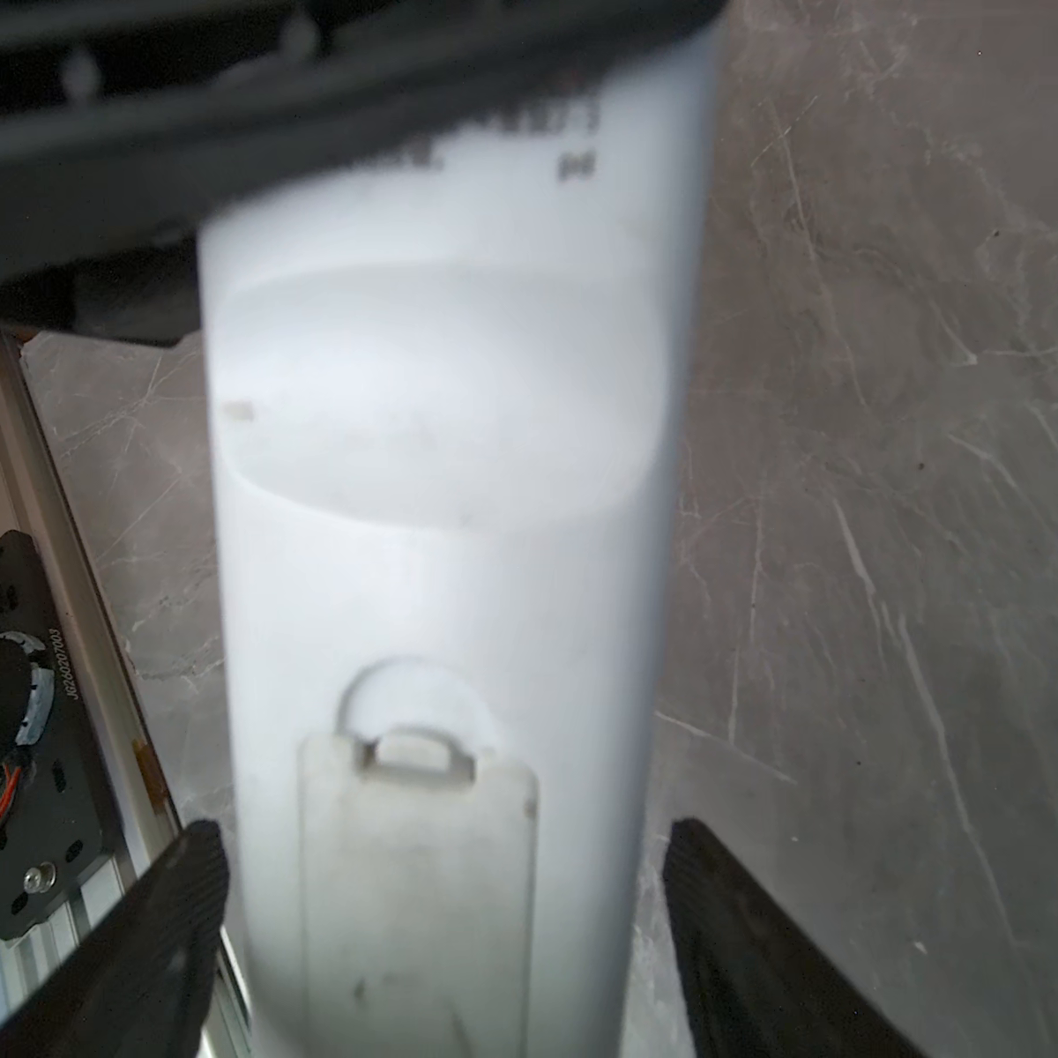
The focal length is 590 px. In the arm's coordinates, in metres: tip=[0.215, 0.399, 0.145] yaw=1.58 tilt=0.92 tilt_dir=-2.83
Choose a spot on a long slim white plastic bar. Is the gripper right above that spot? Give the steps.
Long slim white plastic bar: at (448, 299)
Spot straight below the gripper: (447, 850)
Error right in the image ≈ 0.023 m
Error up in the image ≈ 0.047 m
Image right, in the arm's axes = (cos(yaw), sin(yaw)) = (cos(1.58), sin(1.58)) = (-0.009, 1.000)
Image up, in the arm's axes = (-sin(yaw), cos(yaw)) = (-1.000, -0.009)
Move = error right × image right + error up × image up = 0.023 × (-0.009, 1.000) + 0.047 × (-1.000, -0.009) = (-0.047, 0.023) m
New position = tip + move = (0.215, 0.399) + (-0.047, 0.023) = (0.168, 0.422) m
Length of the move = √((-0.047)² + 0.023²) = 0.052 m
Lined up (within 0.02 m)? 0.052 ≥ 0.02, so no
